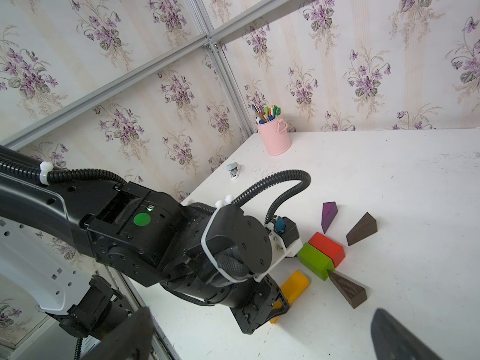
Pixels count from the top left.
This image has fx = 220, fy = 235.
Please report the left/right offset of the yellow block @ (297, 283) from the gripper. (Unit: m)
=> Right: 0.069 m
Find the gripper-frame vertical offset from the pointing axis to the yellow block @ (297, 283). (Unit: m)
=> Down: 0.214 m
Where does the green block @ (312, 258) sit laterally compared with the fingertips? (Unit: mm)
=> Right: 96 mm
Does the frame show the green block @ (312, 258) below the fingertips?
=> No
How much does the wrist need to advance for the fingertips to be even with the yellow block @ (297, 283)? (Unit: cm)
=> 22.1 cm
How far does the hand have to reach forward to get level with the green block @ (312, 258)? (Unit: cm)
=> 24.3 cm
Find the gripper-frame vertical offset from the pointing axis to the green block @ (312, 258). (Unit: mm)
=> Down: 182 mm
